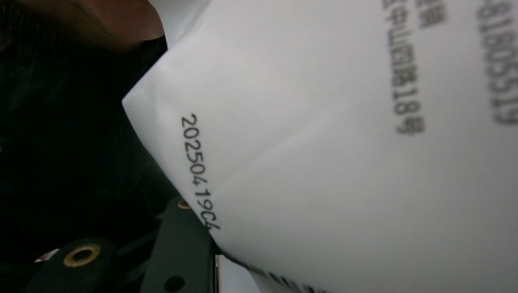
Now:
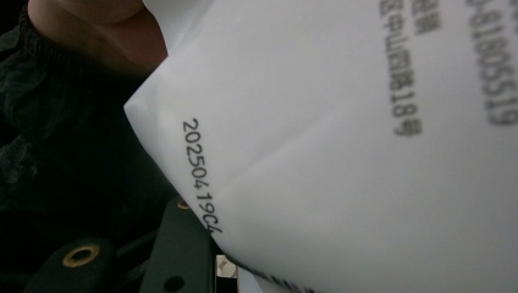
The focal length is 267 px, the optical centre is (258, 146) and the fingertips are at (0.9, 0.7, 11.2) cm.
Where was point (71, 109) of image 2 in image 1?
[42, 79]
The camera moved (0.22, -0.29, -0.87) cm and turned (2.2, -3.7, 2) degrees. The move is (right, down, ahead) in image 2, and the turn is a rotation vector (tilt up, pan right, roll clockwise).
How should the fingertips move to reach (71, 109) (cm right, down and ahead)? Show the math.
In image 1: (42, 79)
Lens distortion: small
With the camera's turn undone = (42, 79) rotated by (-2.2, 3.7, -2) degrees = (69, 100)
Shift in y = 100 - 109 = -9 px, too small to triangulate
Depth by eye: about 12.3 cm
Right of the camera = (x - centre x) * depth / focal length = (71 - 258) * 12.3 / 267 = -8.6 cm
Down from the camera = (y - centre y) * depth / focal length = (109 - 146) * 12.3 / 267 = -1.7 cm
Offset = (right, down, depth) - fingertips = (-8.6, -1.7, 12.3) - (0.9, 0.7, 11.2) = (-9.5, -2.4, 1.1) cm
Between the fingers? no
